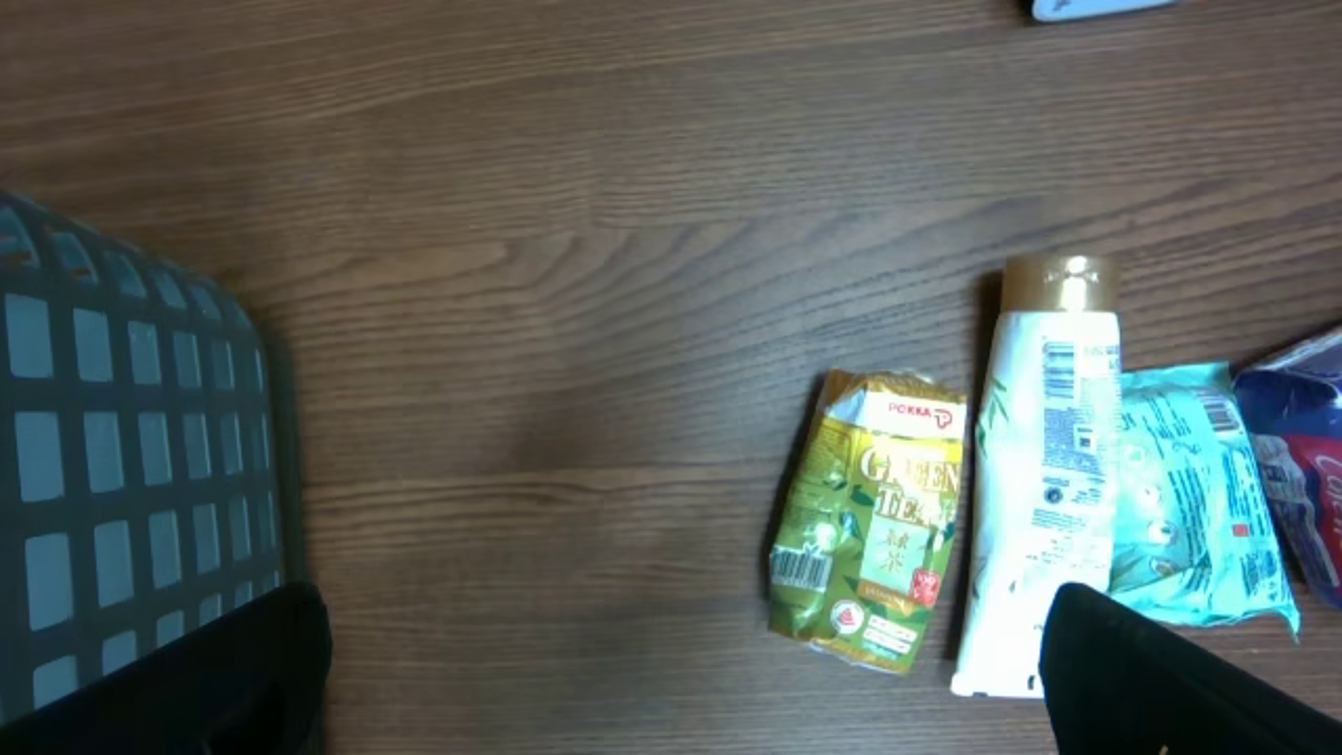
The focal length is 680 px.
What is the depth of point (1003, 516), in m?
0.318
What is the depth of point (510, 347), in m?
0.362
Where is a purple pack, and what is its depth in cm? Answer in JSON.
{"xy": [1288, 389], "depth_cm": 30.0}
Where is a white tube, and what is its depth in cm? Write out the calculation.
Location: (1045, 483)
Edges: (1024, 696), (1066, 256)
Span in pixels = sqrt((1066 - 1024)^2 + (696 - 256)^2) = 442 px
Real span ≈ 20.6 cm
Depth = focal length * real span / span in pixels = 680 * 20.6 / 442 = 31.7 cm
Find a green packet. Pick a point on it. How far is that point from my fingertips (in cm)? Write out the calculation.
Where the fingertips would meet: at (666, 621), depth ≈ 9.5 cm
Green packet: at (860, 554), depth ≈ 31.6 cm
Ahead = object depth - fingertip depth = 31.6 - 9.5 = 22.1 cm
Right of the fingertips ≈ 8.8 cm
Down from the fingertips ≈ 4.7 cm
Distance = sqrt(ahead^2 + right^2 + down^2) = sqrt(22.1^2 + 8.8^2 + 4.7^2) = 24.2 cm
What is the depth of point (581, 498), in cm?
35.6
